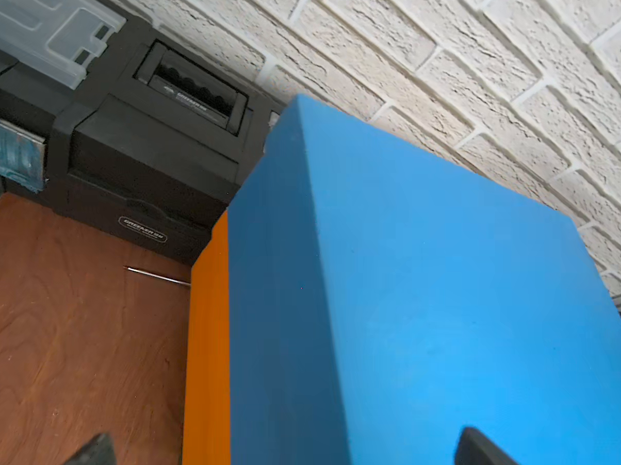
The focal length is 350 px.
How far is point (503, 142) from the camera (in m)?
0.536
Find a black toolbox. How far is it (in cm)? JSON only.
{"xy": [143, 139], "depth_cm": 35.6}
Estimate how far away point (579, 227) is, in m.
0.645
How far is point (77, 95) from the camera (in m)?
0.339
